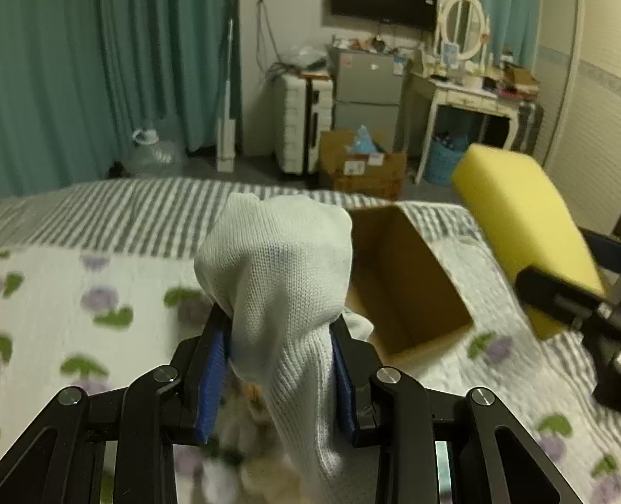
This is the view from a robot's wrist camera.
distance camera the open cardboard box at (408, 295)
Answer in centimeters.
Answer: 38.7 cm
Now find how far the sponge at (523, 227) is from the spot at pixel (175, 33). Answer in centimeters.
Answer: 214.5 cm
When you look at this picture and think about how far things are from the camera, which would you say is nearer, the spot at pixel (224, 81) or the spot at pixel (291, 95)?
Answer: the spot at pixel (291, 95)
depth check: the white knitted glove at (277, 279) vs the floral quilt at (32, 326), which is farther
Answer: the floral quilt
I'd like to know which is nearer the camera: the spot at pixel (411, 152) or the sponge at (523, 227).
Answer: the sponge at (523, 227)
